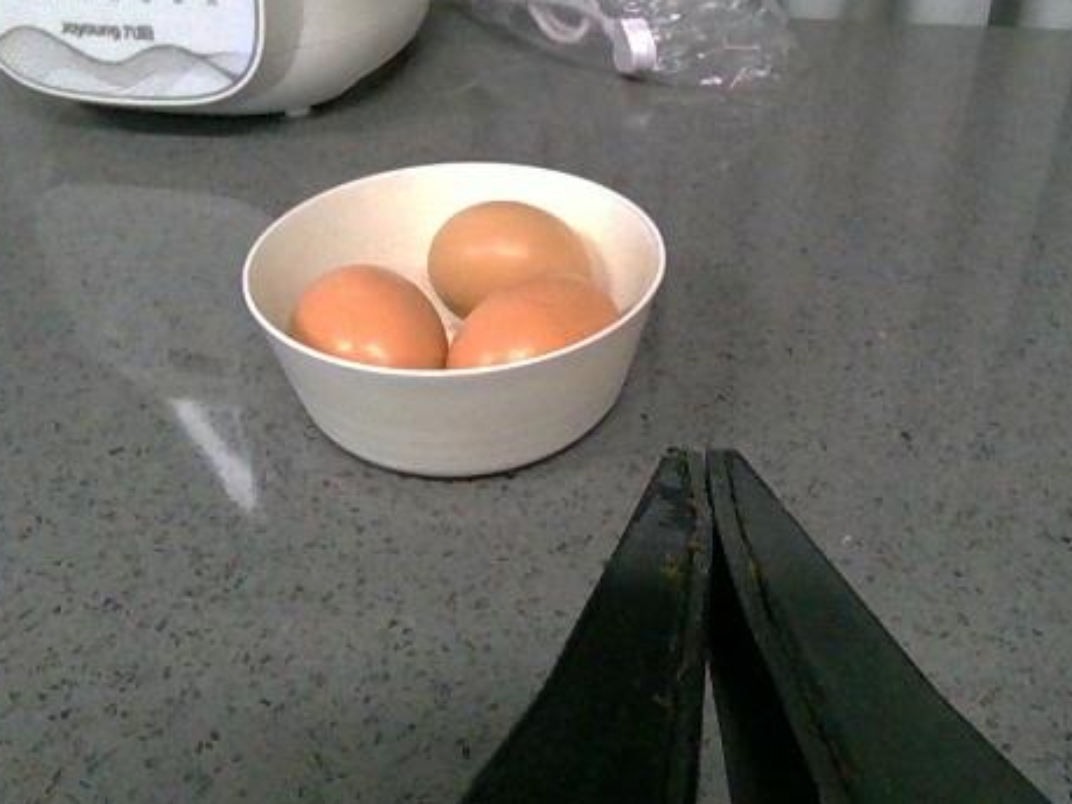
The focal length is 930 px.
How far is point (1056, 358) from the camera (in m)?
0.310
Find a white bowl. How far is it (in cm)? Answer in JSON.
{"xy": [486, 419], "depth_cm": 23.2}
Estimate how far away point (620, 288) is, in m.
0.288
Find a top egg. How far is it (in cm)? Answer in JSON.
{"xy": [496, 244], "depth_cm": 28.5}
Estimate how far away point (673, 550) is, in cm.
8.1
